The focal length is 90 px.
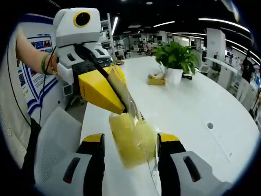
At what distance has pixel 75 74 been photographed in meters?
0.070

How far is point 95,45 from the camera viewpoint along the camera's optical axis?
0.375 feet

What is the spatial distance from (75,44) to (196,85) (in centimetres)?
77.3

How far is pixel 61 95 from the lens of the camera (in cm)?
157.6

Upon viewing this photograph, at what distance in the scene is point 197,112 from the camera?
13.85 inches

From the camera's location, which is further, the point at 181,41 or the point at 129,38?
the point at 129,38

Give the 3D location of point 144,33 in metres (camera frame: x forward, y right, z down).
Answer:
(4.824, 0.946, -4.398)

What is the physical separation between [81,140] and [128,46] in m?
6.452

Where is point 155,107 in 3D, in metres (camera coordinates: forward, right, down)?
(0.432, 0.127, 0.060)

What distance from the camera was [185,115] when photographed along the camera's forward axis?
0.356m

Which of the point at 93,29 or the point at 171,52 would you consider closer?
the point at 93,29

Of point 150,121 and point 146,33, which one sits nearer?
point 150,121

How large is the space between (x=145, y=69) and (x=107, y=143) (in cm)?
85.8

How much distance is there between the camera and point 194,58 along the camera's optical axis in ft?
1.397

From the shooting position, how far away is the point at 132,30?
15.684 ft

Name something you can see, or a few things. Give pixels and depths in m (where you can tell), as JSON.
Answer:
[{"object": "grey chair", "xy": [53, 143]}, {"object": "potted plant", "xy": [176, 61], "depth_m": 0.476}, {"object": "clear plastic bag", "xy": [129, 107]}, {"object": "white table", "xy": [183, 106], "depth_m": 0.406}, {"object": "yellow silicone block", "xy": [132, 141]}]

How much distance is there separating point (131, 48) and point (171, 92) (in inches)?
240.89

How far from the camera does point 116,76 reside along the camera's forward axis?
72 millimetres
